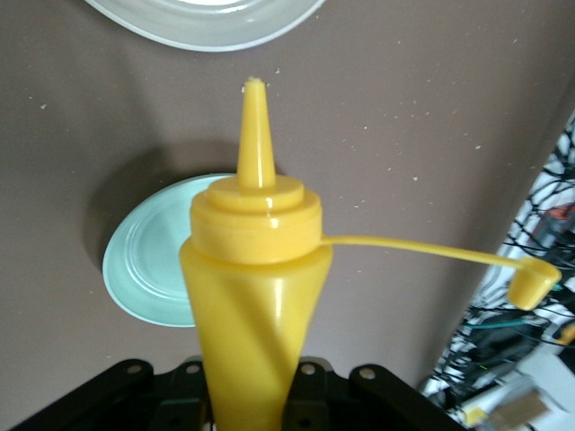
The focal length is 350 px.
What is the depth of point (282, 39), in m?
0.257
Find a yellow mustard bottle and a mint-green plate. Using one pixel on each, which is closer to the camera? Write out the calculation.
Yellow mustard bottle: pixel (256, 259), depth: about 9.0 cm
Mint-green plate: pixel (140, 268), depth: about 33.1 cm
Comparison: 9.0 < 33.1
Closer: yellow mustard bottle
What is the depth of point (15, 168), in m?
0.243
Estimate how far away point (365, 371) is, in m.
0.113
